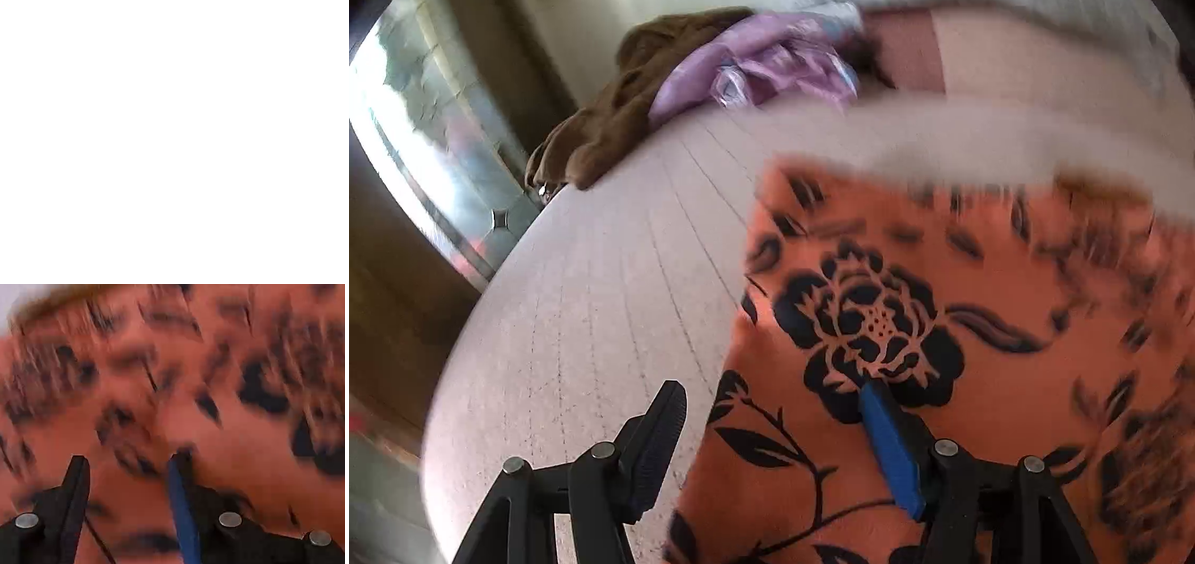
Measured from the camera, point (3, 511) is 0.15 m away.
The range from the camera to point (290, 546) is 0.08 m.
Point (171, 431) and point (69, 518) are 0.08 m apart.
